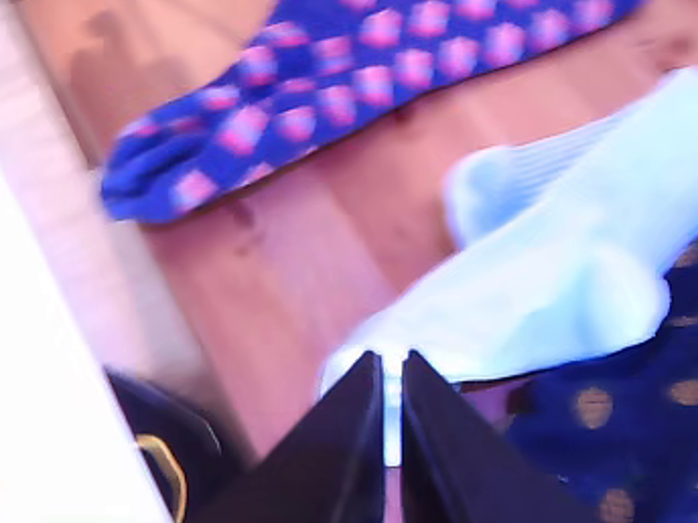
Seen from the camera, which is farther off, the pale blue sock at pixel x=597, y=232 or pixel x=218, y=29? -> Pixel x=218, y=29 is further.
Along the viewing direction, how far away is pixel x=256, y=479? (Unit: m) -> Somewhere near 0.095 metres.
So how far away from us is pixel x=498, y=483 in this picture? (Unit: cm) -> Pixel x=498, y=483 sits about 9.3 centimetres away.
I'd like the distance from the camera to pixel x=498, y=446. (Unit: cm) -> Approximately 10.1 centimetres.
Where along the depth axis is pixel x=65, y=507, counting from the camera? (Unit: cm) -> 35.6 centimetres or so.
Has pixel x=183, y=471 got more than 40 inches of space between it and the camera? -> no
